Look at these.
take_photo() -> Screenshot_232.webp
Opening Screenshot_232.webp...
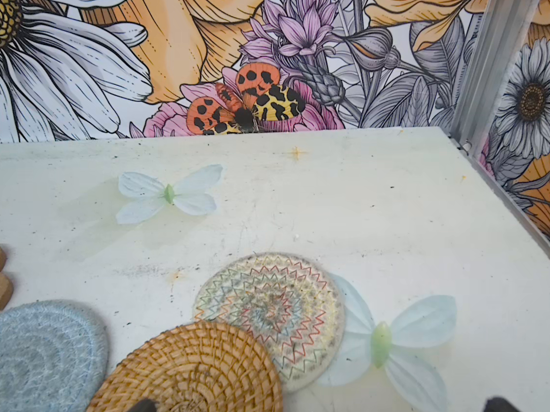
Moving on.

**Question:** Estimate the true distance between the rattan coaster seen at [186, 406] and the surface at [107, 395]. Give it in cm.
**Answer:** 4.7cm

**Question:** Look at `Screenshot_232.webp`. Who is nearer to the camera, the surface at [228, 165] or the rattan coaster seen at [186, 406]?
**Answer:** It looks like the rattan coaster seen at [186, 406] is nearer.

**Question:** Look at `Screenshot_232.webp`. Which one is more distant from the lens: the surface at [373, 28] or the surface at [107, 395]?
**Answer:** The surface at [373, 28], I'd say.

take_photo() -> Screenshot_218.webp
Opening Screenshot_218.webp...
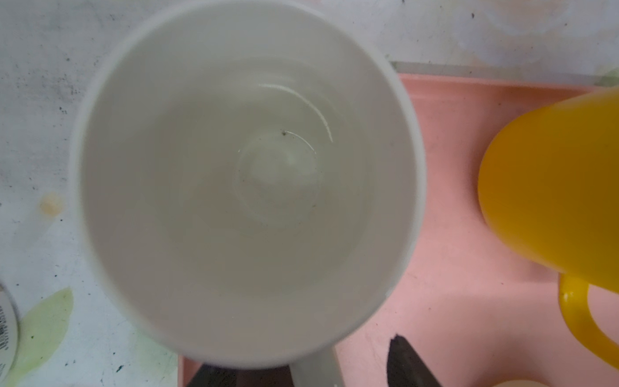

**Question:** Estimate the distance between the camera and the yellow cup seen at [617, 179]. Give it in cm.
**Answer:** I'd say 9.2cm.

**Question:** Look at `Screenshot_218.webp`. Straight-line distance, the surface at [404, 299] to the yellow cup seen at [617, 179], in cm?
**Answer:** Roughly 11.4cm in a straight line.

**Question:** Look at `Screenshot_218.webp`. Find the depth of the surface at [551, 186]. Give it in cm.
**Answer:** Close to 11.7cm.

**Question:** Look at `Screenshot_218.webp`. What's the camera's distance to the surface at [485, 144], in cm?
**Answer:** 17.5cm, roughly.

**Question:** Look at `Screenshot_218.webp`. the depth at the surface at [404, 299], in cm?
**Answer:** Approximately 17.8cm.

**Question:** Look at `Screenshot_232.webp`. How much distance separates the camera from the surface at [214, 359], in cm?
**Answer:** I'd estimate 20.0cm.

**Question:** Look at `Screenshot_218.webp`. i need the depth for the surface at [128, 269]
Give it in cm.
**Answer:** The surface at [128, 269] sits about 7.4cm away.

